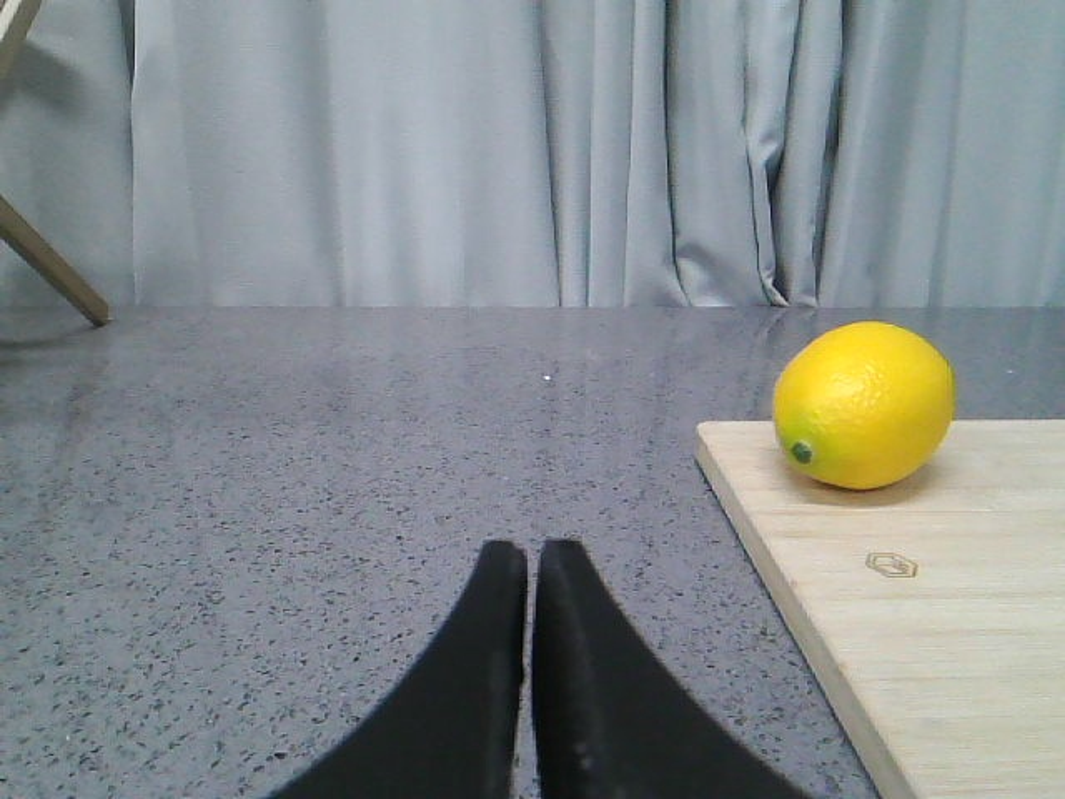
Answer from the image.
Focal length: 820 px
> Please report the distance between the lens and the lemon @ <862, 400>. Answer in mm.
about 324mm
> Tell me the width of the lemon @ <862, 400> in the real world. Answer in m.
about 0.071m
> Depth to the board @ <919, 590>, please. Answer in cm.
about 28.2cm
